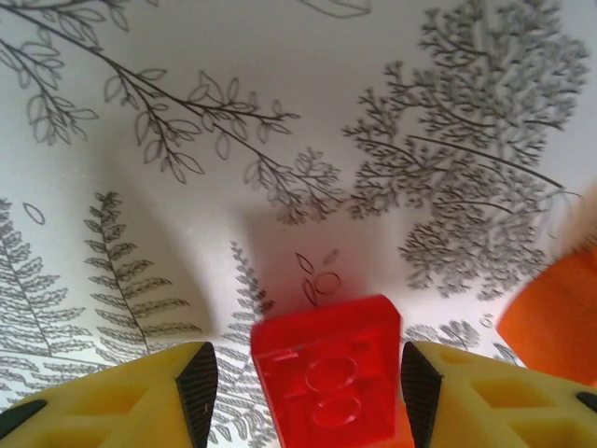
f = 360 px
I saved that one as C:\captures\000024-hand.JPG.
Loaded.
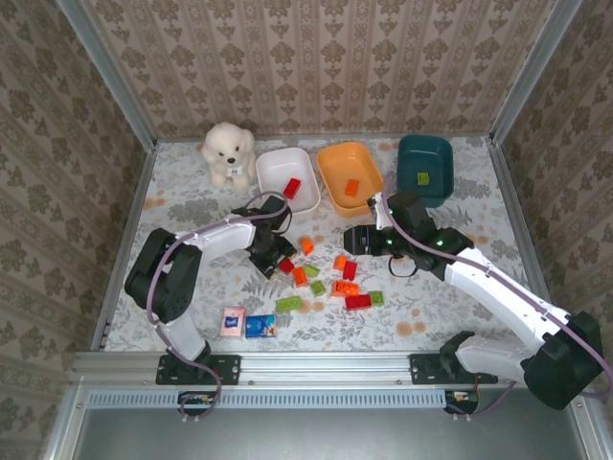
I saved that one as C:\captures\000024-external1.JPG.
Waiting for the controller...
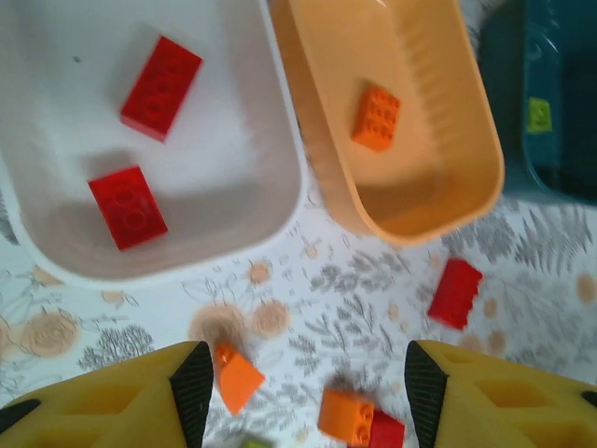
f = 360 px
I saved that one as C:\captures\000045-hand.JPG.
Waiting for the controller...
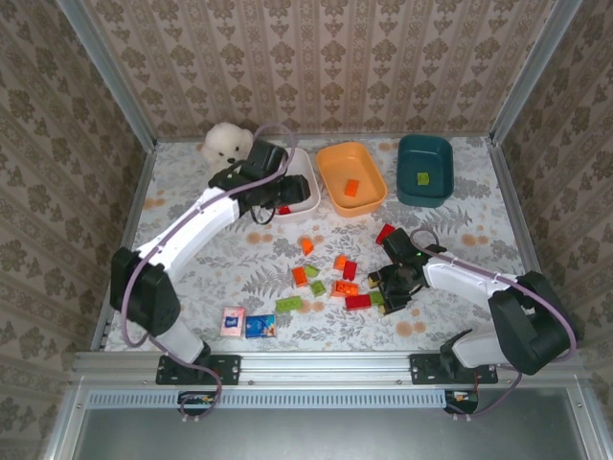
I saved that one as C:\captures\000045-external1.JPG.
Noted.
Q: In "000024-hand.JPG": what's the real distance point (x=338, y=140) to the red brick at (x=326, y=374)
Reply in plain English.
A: It comes to 0.052 metres.
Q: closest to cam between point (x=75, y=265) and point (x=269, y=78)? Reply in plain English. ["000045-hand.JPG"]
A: Point (x=75, y=265) is nearer the lens.
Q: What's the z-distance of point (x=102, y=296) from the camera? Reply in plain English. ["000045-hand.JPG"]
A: I'd estimate 0.241 metres.
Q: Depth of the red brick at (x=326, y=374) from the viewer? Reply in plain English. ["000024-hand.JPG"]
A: Close to 0.081 metres.
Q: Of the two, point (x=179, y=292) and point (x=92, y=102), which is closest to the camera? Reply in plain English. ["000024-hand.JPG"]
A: Closer: point (x=92, y=102)
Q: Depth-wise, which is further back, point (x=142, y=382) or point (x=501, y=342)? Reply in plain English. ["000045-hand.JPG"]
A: Point (x=501, y=342), I'd say.
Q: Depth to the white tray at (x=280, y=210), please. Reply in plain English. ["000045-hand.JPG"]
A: Approximately 0.249 metres.
